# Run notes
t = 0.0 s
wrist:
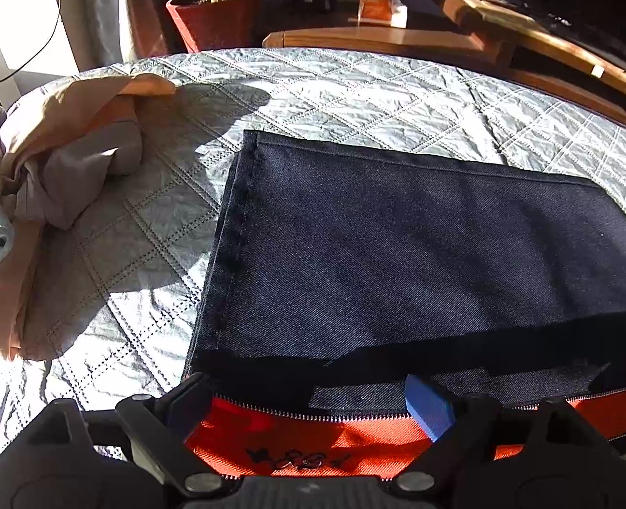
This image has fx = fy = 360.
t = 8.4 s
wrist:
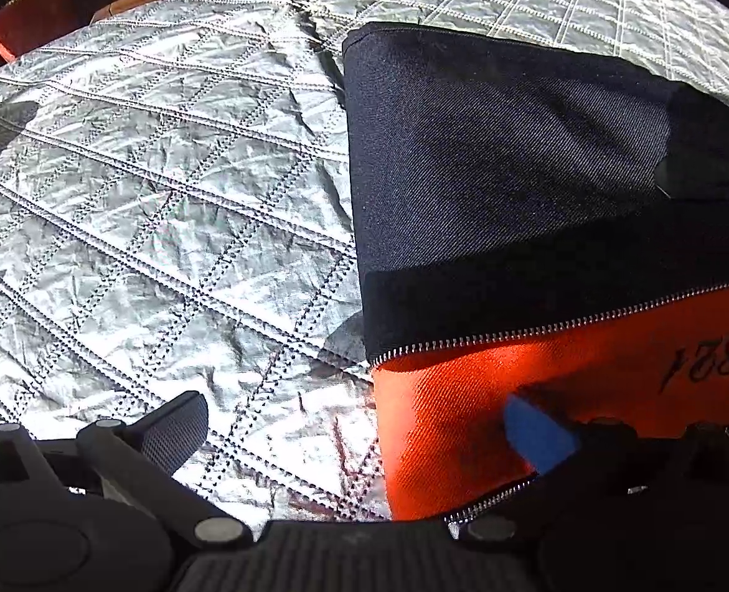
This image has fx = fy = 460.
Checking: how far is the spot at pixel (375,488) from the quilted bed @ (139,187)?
19.8 centimetres

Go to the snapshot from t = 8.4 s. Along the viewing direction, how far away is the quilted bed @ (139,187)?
23.2 centimetres

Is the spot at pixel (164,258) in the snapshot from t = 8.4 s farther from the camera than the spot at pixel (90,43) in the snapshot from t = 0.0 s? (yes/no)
no

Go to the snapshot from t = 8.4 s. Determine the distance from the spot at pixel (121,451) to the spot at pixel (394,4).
37.7 centimetres

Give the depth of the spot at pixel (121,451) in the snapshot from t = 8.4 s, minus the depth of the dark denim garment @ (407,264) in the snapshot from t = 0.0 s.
-14.7 centimetres

